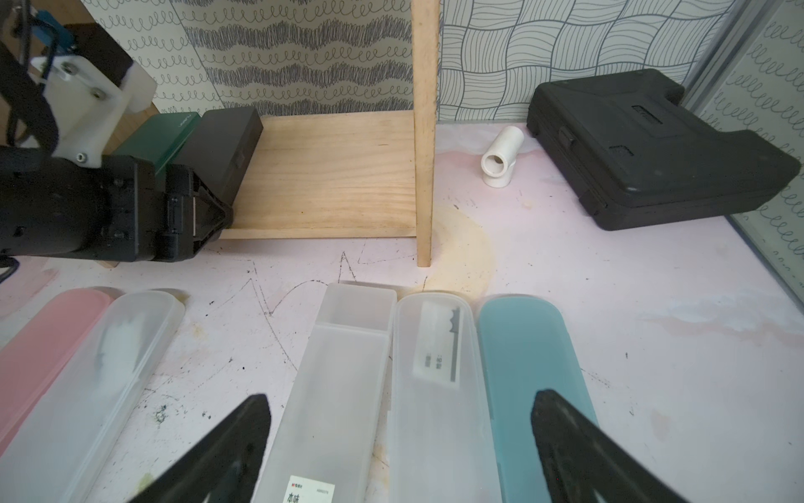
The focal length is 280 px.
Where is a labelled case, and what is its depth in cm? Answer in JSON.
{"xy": [335, 391], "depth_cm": 22.6}
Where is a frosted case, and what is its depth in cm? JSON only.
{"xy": [435, 391], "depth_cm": 22.6}
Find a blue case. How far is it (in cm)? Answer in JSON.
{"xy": [526, 371], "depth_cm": 23.2}
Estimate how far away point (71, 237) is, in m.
0.173
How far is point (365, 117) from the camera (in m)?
0.387
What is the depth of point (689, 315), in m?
0.267
